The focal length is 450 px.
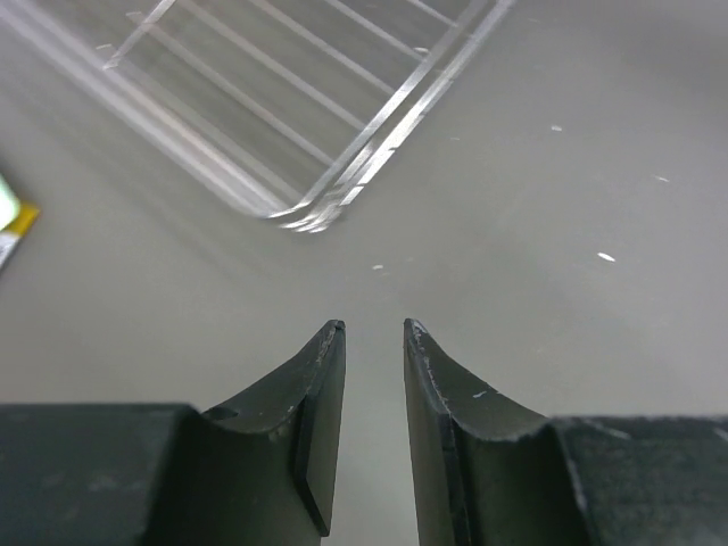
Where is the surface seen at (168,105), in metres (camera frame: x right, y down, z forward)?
(-0.147, -0.124, 0.323)

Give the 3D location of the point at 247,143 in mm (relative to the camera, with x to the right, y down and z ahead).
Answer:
(-86, -91, 311)

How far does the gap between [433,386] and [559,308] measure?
21.4cm

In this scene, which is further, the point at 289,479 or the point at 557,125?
the point at 557,125

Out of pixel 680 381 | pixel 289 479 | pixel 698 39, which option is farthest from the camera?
pixel 698 39

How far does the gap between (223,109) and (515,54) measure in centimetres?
20.7

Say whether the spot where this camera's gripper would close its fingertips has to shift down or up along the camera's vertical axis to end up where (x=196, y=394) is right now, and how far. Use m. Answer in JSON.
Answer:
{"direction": "down", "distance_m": 0.060}

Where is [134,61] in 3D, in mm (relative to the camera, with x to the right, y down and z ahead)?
(-177, -159, 331)

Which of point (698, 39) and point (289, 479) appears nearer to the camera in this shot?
point (289, 479)

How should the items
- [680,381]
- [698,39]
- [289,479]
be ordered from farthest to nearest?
[698,39] → [680,381] → [289,479]

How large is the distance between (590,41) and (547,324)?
193 millimetres

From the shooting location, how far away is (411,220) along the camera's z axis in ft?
0.961

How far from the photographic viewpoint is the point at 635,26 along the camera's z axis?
0.963ft

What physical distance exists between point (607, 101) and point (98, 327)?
377 mm

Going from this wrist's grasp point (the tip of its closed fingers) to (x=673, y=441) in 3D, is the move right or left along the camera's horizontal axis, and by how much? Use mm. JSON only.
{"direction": "right", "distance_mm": 21}

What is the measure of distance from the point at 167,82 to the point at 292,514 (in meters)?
0.341

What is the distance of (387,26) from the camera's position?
1.021 feet

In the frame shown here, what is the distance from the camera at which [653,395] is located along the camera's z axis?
0.263m

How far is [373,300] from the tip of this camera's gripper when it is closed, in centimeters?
13.9

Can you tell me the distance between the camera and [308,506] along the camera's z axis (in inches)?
3.02

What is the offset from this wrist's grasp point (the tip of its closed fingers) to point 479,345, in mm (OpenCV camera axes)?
(68, 26, 128)

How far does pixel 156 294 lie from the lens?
0.305 meters

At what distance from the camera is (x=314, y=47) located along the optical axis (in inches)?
12.40

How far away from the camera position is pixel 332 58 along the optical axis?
312mm

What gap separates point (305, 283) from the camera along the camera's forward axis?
0.295m

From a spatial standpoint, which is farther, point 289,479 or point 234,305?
point 234,305

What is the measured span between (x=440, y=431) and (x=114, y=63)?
38.4 centimetres
